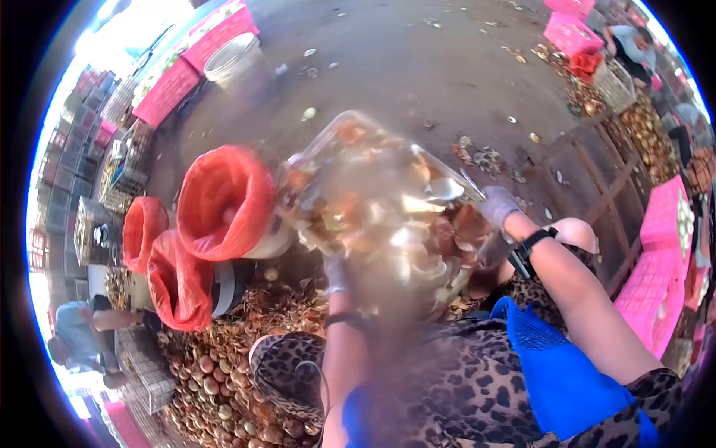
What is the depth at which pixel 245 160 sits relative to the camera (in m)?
0.487

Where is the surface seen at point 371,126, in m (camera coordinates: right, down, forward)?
(-0.019, -0.284, 0.579)

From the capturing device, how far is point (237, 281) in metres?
0.684

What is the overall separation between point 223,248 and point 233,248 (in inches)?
0.99

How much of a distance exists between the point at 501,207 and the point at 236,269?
0.809 meters

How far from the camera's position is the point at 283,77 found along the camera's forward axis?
952 mm

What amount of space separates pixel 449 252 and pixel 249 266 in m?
0.677

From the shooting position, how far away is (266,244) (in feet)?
2.091

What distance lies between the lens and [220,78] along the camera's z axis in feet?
2.148

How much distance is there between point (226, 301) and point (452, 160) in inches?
37.95

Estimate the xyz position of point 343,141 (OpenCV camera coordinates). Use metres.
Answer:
(-0.090, -0.231, 0.554)

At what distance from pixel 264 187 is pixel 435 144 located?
0.645m

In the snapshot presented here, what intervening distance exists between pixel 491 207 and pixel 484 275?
0.218 m

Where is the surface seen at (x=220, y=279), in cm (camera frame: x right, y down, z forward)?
(-48.9, 14.9, 58.0)

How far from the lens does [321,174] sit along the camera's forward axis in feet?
1.738

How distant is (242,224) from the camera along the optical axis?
18.19 inches

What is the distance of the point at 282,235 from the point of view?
0.703m

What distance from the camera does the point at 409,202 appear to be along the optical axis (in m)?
0.477
